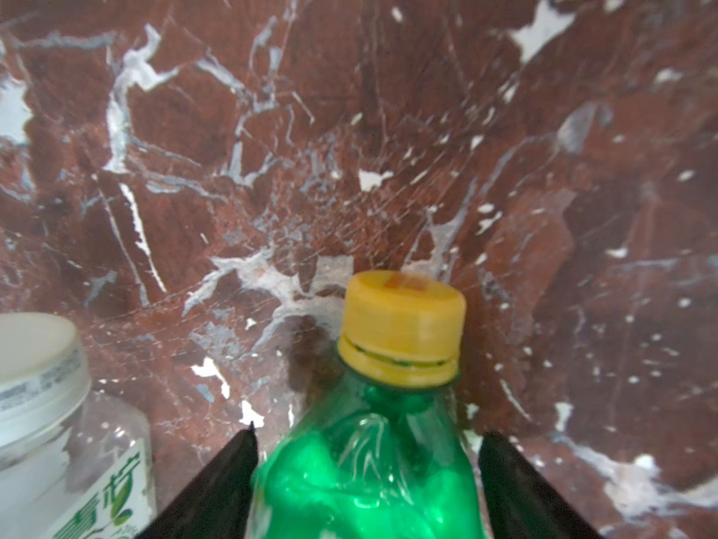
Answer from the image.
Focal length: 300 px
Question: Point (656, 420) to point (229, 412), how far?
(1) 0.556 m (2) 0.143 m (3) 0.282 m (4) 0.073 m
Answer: 2

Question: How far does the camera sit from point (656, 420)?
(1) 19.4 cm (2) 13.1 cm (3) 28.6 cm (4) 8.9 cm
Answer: 4

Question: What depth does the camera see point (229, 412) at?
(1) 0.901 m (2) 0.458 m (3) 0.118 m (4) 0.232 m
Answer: 3

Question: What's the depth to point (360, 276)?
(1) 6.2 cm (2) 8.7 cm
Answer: 2

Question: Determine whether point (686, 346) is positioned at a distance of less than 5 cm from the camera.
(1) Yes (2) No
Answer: 2

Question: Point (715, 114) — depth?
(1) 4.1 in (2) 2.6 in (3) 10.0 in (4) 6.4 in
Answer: 2

